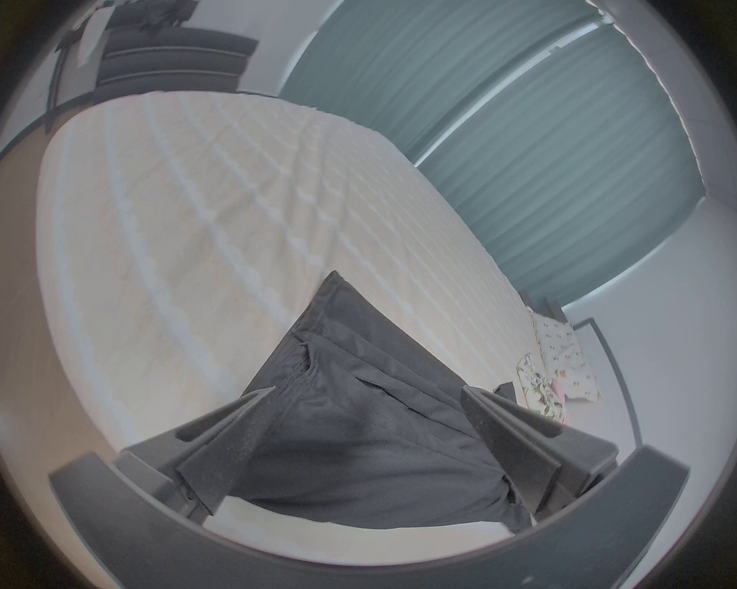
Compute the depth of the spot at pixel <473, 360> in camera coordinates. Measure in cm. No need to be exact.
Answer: around 36 centimetres
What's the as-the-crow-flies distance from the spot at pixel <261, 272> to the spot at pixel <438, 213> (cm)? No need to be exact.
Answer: around 77 centimetres
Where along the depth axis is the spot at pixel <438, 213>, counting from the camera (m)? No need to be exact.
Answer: around 0.76 metres
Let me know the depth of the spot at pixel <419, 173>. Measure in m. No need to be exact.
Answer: around 1.03 metres
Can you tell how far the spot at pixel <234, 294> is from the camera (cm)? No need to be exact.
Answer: around 16 centimetres
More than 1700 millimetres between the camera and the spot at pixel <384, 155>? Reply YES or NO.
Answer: NO
